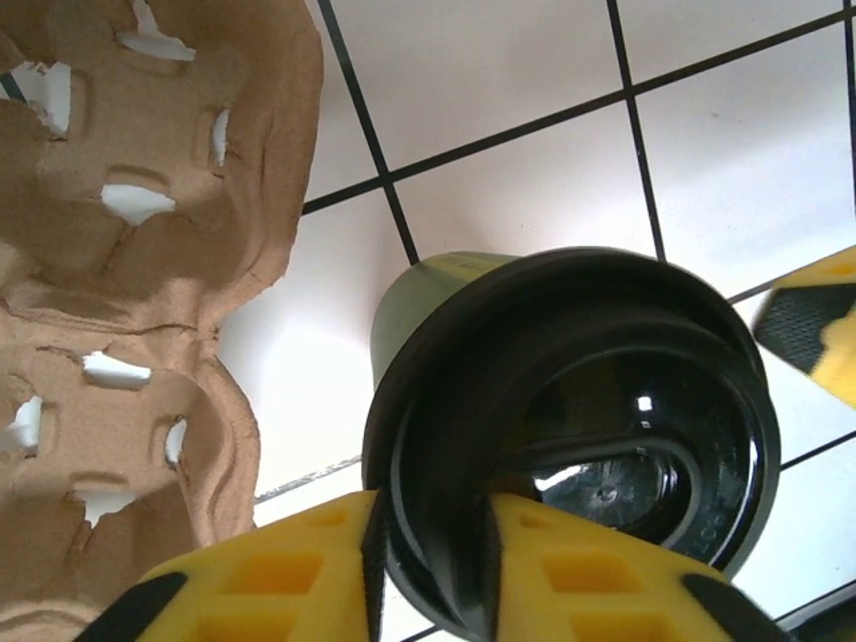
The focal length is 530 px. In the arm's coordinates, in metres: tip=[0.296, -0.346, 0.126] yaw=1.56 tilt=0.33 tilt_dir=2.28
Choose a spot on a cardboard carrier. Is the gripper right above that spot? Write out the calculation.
Cardboard carrier: pixel (158, 126)
Spot straight below the gripper: (433, 516)
Error right in the picture ≈ -0.062 m
Error up in the picture ≈ 0.076 m
Picture right, in the arm's axes = (cos(yaw), sin(yaw)) = (cos(1.56), sin(1.56)) = (0.011, 1.000)
Picture up, in the arm's axes = (-sin(yaw), cos(yaw)) = (-1.000, 0.011)
Move = error right × picture right + error up × picture up = -0.062 × (0.011, 1.000) + 0.076 × (-1.000, 0.011) = (-0.077, -0.061) m
Goal = tip + move = (0.296, -0.346) + (-0.077, -0.061) = (0.219, -0.407) m
Length of the move = √((-0.077)² + (-0.061)²) = 0.098 m
Lined up (within 0.02 m)? 0.098 ≥ 0.02, so no
